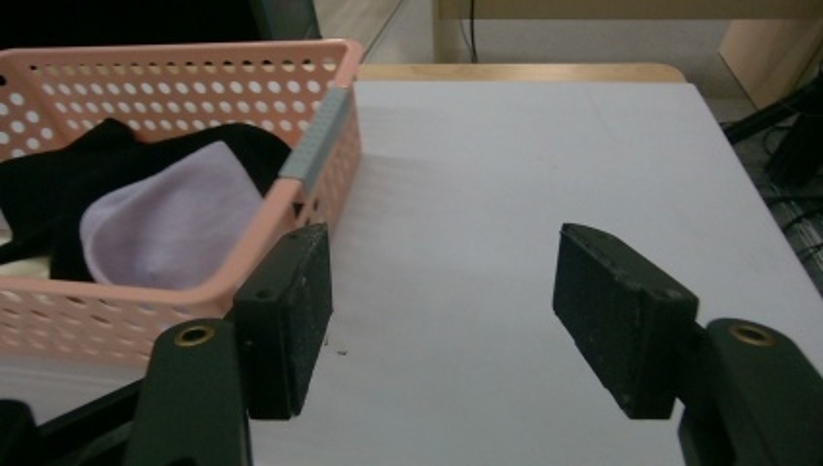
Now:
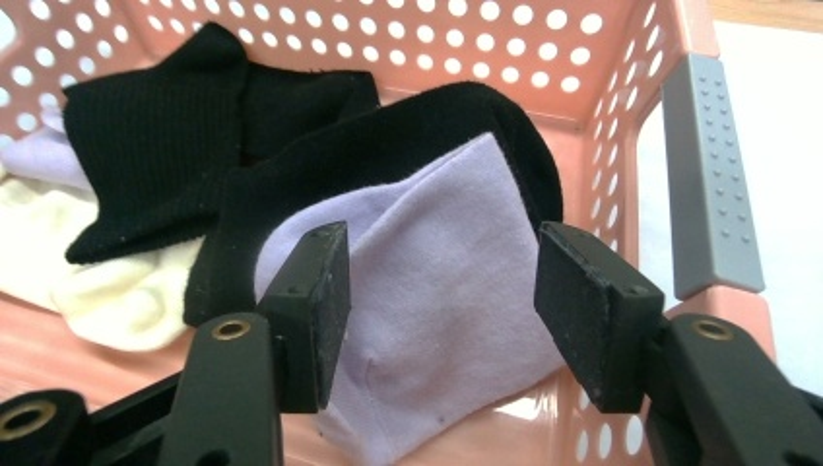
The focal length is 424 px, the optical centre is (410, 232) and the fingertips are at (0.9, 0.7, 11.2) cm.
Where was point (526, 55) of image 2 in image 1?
[288, 111]
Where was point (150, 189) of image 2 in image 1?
[45, 218]
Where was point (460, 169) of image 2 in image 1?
[199, 160]
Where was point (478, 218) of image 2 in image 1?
[217, 187]
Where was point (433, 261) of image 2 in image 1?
[189, 212]
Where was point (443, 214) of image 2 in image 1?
[191, 185]
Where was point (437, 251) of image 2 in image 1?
[191, 206]
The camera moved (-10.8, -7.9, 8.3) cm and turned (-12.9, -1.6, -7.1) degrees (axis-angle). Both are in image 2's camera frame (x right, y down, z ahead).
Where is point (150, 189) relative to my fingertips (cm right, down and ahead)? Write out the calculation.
Same point in image 1: (45, 218)
Lens distortion: small
Corrected for the turn = (45, 218) rotated by (12.9, 1.6, 7.1) degrees = (60, 76)
Parallax in y = 76 - 189 = -113 px
Pixels from centre = 76 - 232 = -156 px
Depth = (focal length * move down - pixels from centre * move ahead) / parallax = (424 * (-7.9) - (-156) * 8.3) / (-113) = (-3349.6 - (-1294.8)) / (-113) = -2054.8 / (-113) = 18.2 cm
Right of the camera = (x - centre x) * depth / focal length = (150 - 410) * 18.2 / 424 = -11.2 cm
Down from the camera = (y - centre y) * depth / focal length = (189 - 232) * 18.2 / 424 = -1.8 cm
From the fingertips = (right, down, depth) - fingertips = (-11.2, -1.8, 18.2) - (0.9, 0.7, 11.2) = (-12.1, -2.5, 7.0) cm
Would closing now pinch that exact spot? no
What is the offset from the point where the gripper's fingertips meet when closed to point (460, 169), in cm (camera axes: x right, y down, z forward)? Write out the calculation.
Same point in image 1: (199, 160)
Lens distortion: small
Corrected for the turn = (199, 160) rotated by (12.9, 1.6, 7.1) degrees = (216, 31)
Parallax in x = 216 - 460 = -244 px
Pixels from centre = 216 - 410 = -194 px
Depth = (focal length * move right - pixels from centre * move ahead) / parallax = (424 * (-10.8) - (-194) * 8.3) / (-244) = (-4579.2 - (-1610.2)) / (-244) = -2969 / (-244) = 12.2 cm
Right of the camera = (x - centre x) * depth / focal length = (460 - 410) * 12.2 / 424 = 1.4 cm
Down from the camera = (y - centre y) * depth / focal length = (169 - 232) * 12.2 / 424 = -1.8 cm
From the fingertips = (right, down, depth) - fingertips = (1.4, -1.8, 12.2) - (0.9, 0.7, 11.2) = (0.5, -2.5, 1.0) cm
Would closing now pinch that exact spot? no
